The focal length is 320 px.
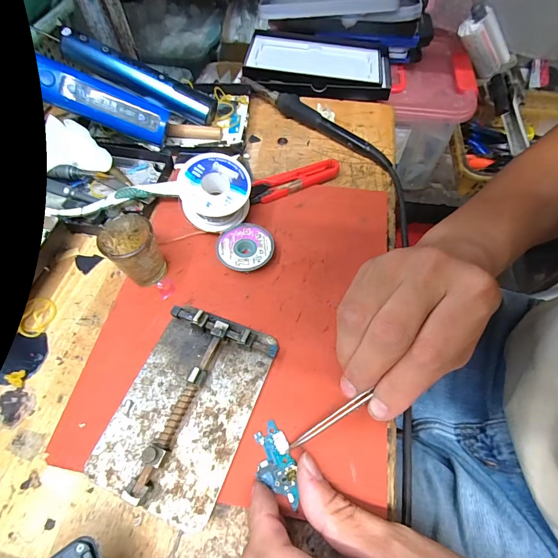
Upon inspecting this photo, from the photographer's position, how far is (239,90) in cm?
36.7

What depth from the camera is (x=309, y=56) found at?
17.34 inches

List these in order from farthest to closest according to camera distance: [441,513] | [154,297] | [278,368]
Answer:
[441,513]
[154,297]
[278,368]

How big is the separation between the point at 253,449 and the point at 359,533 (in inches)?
2.75

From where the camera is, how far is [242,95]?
0.366 m

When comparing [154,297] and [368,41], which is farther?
[368,41]

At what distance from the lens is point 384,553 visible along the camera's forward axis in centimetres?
14.7

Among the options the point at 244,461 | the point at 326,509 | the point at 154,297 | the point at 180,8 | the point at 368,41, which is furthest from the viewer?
the point at 180,8

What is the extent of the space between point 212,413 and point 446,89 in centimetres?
49.5

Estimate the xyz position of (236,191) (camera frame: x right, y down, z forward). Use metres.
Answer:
(-0.033, -0.067, 0.247)

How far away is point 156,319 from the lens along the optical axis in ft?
0.778

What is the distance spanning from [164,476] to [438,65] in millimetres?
586

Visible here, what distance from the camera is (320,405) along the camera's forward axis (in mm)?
206

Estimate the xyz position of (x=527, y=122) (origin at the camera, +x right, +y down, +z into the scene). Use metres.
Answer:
(0.424, -0.267, 0.552)

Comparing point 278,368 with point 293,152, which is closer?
point 278,368

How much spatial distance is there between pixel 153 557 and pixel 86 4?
441mm

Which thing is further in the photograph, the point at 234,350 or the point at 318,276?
the point at 318,276

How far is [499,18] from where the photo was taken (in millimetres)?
430

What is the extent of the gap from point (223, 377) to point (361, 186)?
21.5 centimetres

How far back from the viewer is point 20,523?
18.2 cm

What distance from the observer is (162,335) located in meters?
0.229

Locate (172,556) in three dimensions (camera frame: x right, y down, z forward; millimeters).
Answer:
(-58, 150, 175)

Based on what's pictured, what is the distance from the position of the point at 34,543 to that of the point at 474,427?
37.4 centimetres
